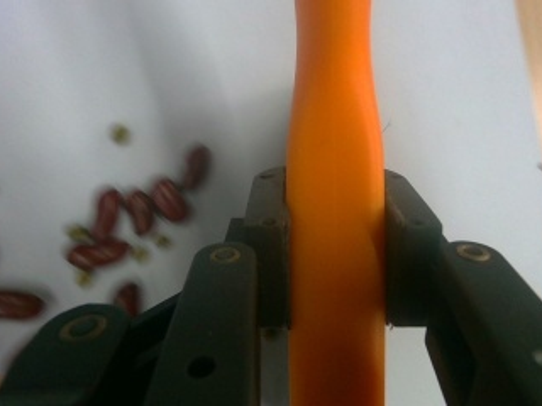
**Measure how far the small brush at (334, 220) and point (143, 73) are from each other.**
8.4 centimetres

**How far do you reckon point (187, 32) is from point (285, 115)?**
4.4 centimetres

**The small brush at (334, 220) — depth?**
7.0 centimetres

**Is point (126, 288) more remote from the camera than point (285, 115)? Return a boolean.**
false

